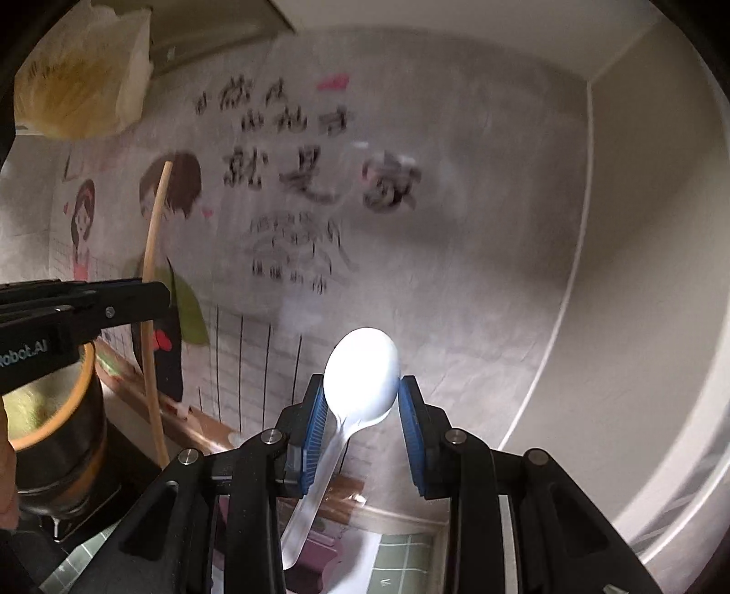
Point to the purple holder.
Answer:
(315, 553)

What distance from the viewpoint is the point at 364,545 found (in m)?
0.325

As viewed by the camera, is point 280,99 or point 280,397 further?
point 280,397

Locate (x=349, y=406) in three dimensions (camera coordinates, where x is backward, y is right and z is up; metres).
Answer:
(-0.108, -0.006, -0.039)

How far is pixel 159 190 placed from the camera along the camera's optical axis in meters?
0.108

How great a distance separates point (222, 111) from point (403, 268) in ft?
1.021

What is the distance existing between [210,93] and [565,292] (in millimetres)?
508

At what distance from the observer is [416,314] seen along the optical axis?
0.274 meters

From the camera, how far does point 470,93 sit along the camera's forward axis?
0.207 meters

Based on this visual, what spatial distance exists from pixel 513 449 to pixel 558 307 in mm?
164

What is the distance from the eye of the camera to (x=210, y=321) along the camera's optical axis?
334 millimetres

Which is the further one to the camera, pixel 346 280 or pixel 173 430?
pixel 173 430

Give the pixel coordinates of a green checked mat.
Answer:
(402, 562)

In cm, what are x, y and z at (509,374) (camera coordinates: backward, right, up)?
(-26.6, 15.6, -6.9)

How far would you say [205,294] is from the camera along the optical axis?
0.327 m

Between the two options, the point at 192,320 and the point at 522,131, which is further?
the point at 192,320

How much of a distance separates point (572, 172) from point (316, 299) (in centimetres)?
30.8

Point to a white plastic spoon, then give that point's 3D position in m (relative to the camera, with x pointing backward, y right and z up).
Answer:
[361, 366], at (-0.117, -0.001, -0.024)

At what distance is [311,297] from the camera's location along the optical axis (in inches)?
11.57

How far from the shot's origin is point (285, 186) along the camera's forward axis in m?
0.272
